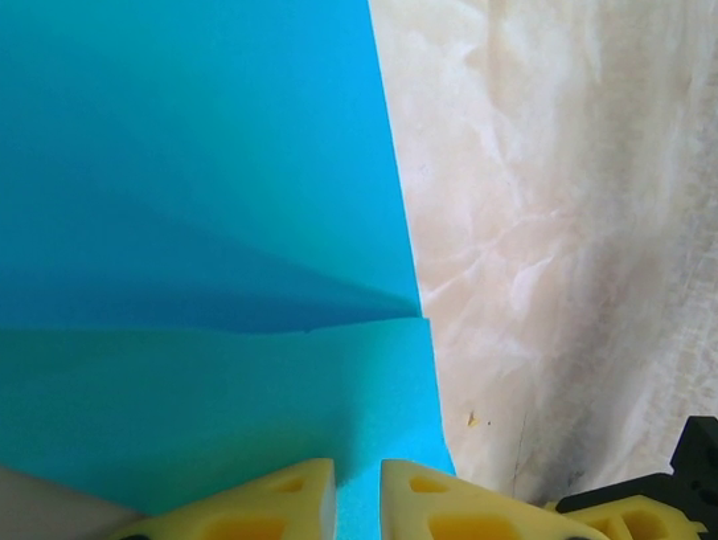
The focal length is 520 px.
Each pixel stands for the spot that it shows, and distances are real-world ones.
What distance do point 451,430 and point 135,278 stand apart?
8.8 centimetres

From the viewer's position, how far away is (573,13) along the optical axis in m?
0.13

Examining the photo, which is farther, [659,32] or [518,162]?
[659,32]

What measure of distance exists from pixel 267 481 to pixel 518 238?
8.4 centimetres

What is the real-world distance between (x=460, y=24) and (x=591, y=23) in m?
0.06

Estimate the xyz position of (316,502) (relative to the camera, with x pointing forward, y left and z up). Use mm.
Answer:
(72, 6, -33)

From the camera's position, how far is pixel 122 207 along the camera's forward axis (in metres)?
0.06

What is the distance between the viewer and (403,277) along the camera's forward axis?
0.10 m

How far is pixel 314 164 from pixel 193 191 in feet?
0.07

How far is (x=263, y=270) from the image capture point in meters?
0.08

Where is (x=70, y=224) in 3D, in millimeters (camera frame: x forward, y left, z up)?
(57, 32, 5)

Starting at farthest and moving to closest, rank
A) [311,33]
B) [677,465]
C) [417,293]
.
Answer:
[677,465], [417,293], [311,33]

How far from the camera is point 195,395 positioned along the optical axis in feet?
0.23

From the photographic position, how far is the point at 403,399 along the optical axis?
105 millimetres

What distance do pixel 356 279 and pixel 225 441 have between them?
3.4 cm

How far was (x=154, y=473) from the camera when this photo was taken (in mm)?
69

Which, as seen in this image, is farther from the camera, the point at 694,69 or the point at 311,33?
the point at 694,69

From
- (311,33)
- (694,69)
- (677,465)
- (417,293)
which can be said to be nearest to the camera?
(311,33)

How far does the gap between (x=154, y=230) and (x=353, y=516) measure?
7.0 cm

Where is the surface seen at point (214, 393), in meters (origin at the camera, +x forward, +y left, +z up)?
(0.074, 0.021, -0.018)

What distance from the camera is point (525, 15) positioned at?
113mm

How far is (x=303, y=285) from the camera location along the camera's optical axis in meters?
0.08
